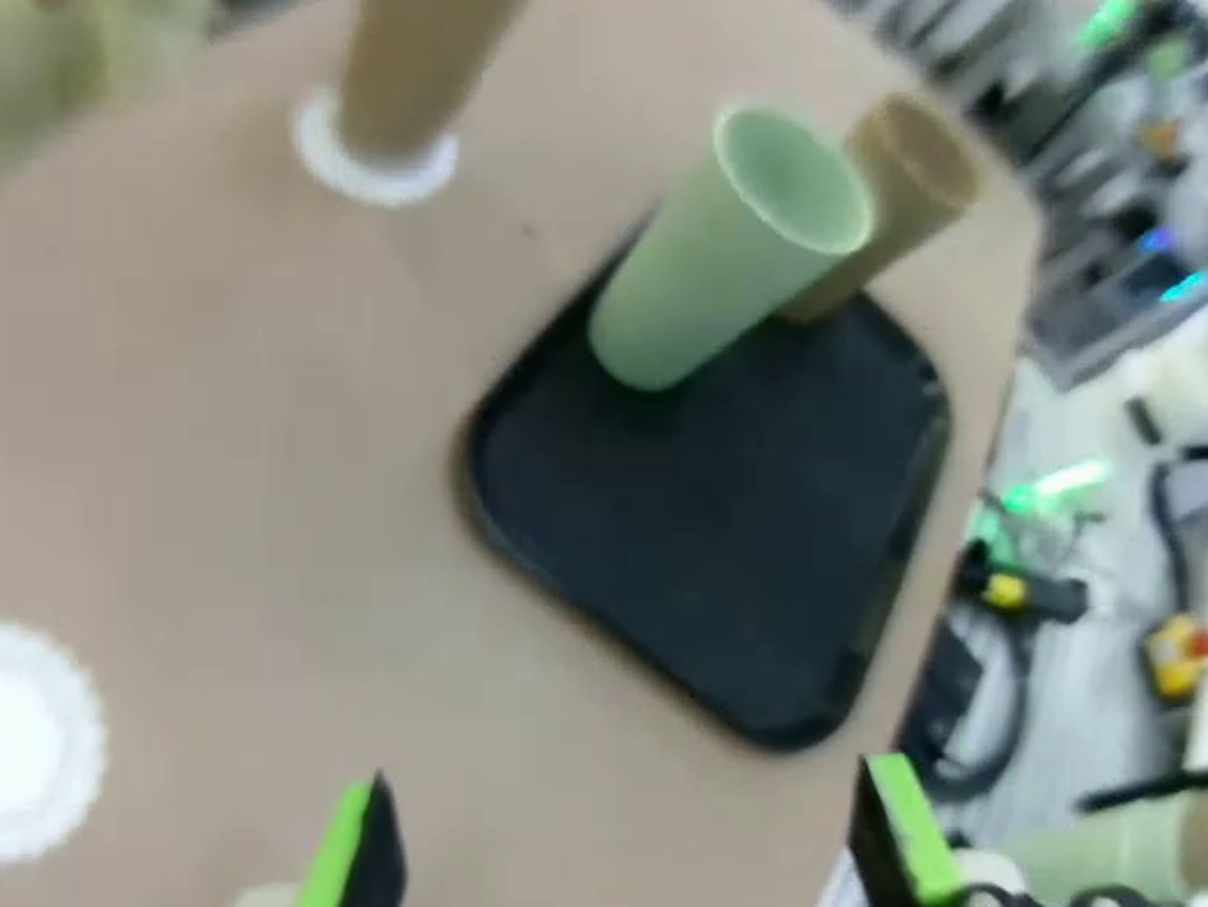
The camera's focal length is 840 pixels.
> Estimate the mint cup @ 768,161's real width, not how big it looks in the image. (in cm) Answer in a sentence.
The real width of the mint cup @ 768,161 is roughly 7.1 cm.
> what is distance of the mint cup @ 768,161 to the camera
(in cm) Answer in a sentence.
From where the picture was taken, the mint cup @ 768,161 is about 38.4 cm away.
